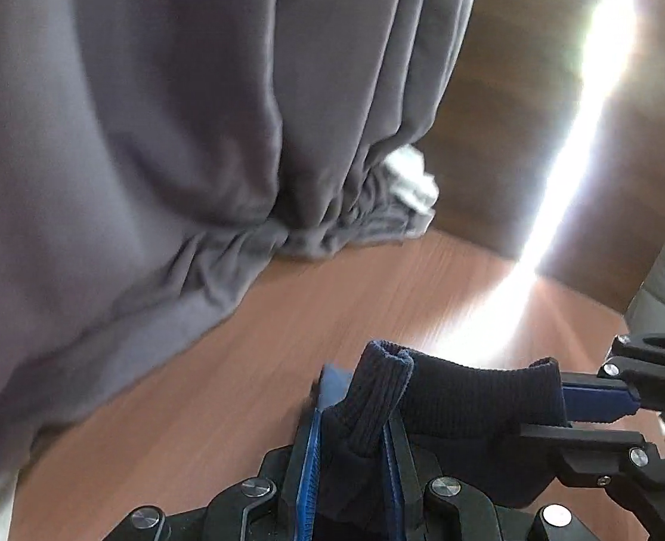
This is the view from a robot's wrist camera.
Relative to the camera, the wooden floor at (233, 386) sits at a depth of 308mm.
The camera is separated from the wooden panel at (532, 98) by 505mm.
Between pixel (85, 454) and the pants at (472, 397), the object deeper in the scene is pixel (85, 454).
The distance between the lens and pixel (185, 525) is 60mm.
